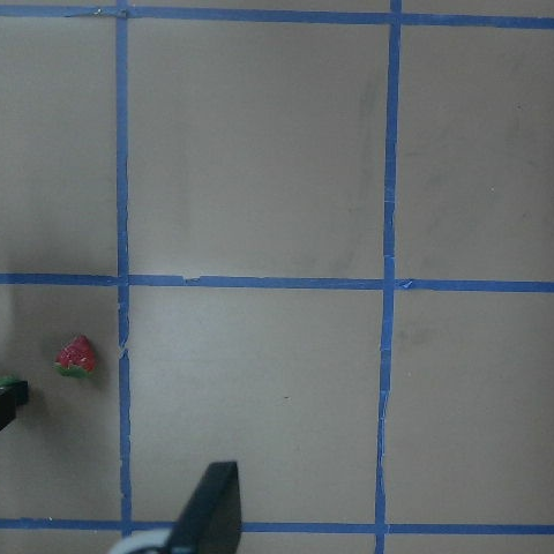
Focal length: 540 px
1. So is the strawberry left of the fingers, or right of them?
left
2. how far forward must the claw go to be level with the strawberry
roughly 305 millimeters
